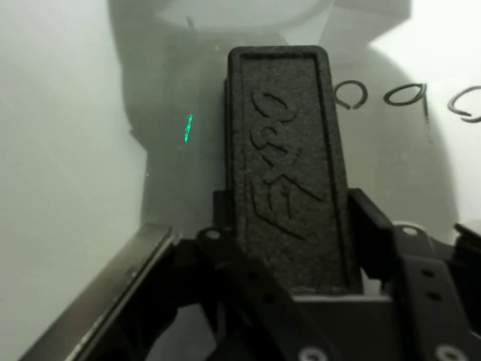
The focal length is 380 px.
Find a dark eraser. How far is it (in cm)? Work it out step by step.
Pixel: (287, 185)
Edge pixels: (228, 179), (343, 163)
Span in pixels = √((343 - 228)² + (179 - 163)²) = 116 px
Physical span ≈ 4.7 cm
Distance from the camera = focal length × physical span / span in pixels = 380 × 4.7 / 116 = 15.4 cm
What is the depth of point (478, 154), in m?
0.201
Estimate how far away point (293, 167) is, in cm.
15.2
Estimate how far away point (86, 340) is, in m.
0.080
